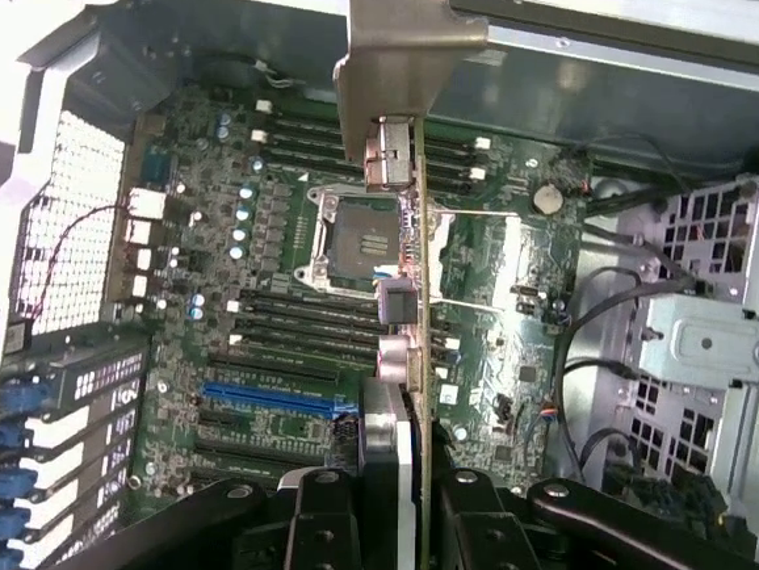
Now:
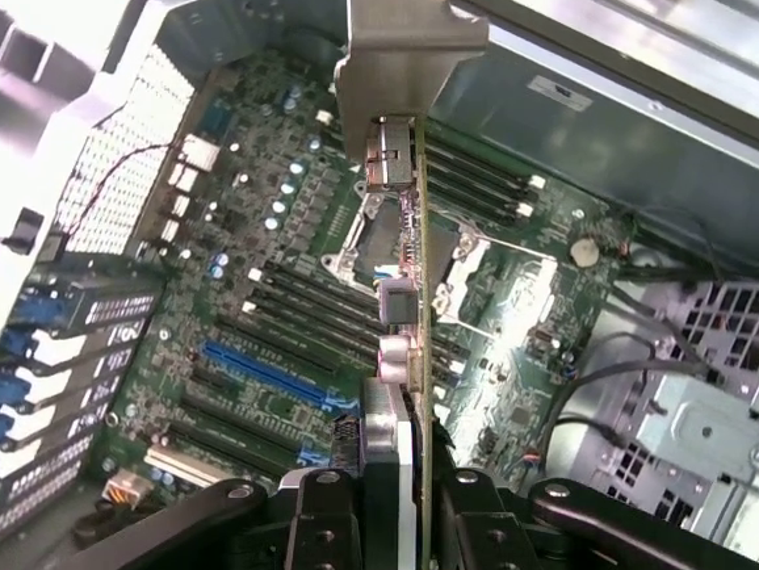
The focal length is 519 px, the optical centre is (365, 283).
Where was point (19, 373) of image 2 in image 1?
[22, 464]
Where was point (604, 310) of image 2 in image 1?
[583, 250]
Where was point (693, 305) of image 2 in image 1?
[668, 222]
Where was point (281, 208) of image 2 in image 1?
[242, 235]
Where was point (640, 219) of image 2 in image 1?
[594, 153]
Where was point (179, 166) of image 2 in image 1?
[130, 221]
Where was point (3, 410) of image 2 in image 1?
[16, 504]
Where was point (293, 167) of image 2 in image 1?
[243, 192]
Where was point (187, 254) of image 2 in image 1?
[163, 304]
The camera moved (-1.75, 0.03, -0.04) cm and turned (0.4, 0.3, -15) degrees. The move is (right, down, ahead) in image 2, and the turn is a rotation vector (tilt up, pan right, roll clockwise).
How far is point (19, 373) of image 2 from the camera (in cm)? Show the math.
Same point in image 1: (22, 464)
Lens distortion: small
With the camera's turn undone = (22, 464) rotated by (-0.4, -0.3, 15) degrees = (-18, 373)
Disparity in x = -18 - 19 = -37 px
Pixels from centre = -18 - 365 = -383 px
Depth = (focal length · move right - pixels from centre · move ahead) / disparity = (519 · (-1.75) - (-383) · (-0.04)) / (-37) = (-908.25 - 15.32) / (-37) = -923.57 / (-37) = 25.0 cm
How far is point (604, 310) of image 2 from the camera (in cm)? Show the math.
Same point in image 1: (583, 250)
Lens distortion: small
With the camera's turn undone = (583, 250) rotated by (-0.4, -0.3, 15) degrees = (580, 311)
Disparity in x = 580 - 604 = -24 px
Pixels from centre = 580 - 365 = 215 px
Depth = (focal length · move right - pixels from centre · move ahead) / disparity = (519 · (-1.75) - 215 · (-0.04)) / (-24) = (-908.25 - (-8.6)) / (-24) = -899.65 / (-24) = 37.5 cm
